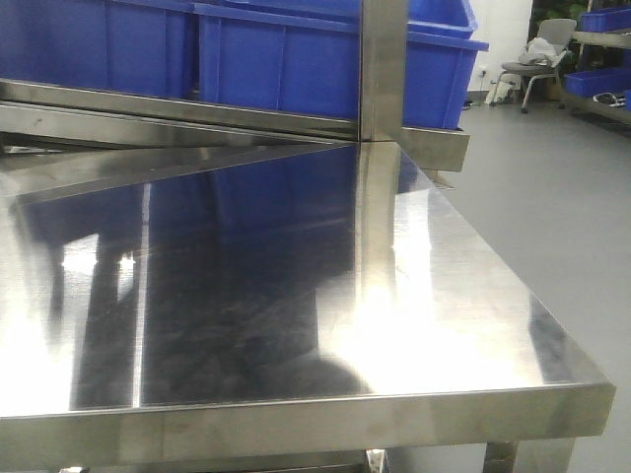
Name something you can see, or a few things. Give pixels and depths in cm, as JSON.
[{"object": "tilted blue bin on top", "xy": [461, 23], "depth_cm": 83.2}, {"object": "stainless steel shelf post", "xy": [385, 24], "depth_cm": 70.7}]
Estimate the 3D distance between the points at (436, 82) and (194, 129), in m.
0.411
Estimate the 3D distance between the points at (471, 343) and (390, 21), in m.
0.553
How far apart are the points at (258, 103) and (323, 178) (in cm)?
17.2
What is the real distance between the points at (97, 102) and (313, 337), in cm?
63.9
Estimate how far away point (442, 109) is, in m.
0.842
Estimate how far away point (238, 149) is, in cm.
76.8
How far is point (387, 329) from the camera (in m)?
0.315
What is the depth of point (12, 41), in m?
0.843
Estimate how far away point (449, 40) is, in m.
0.795
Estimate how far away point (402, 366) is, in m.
0.283
